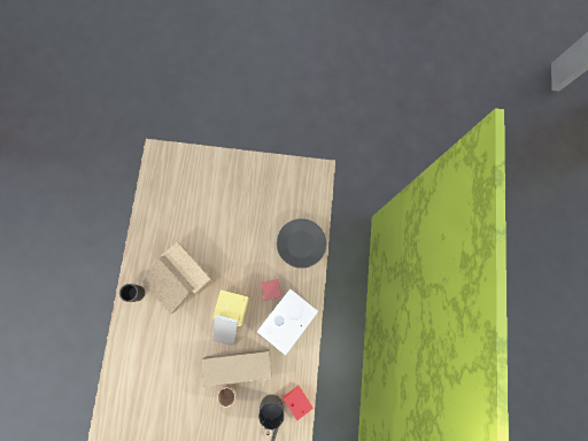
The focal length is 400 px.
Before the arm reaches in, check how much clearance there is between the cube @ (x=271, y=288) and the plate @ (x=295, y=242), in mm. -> 52
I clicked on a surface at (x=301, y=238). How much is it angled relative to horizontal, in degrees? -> 0
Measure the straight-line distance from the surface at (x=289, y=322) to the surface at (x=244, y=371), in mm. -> 173
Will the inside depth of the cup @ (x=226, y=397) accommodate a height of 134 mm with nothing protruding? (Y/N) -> N.
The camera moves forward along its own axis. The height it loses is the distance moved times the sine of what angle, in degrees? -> 78
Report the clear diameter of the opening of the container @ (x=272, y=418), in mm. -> 62
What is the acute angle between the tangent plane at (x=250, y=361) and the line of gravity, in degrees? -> 90
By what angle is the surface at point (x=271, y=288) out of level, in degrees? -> 0
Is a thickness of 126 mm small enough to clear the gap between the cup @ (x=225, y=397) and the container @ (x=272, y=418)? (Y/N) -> N.
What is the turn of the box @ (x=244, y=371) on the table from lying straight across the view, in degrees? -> 6
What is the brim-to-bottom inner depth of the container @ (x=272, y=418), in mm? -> 87
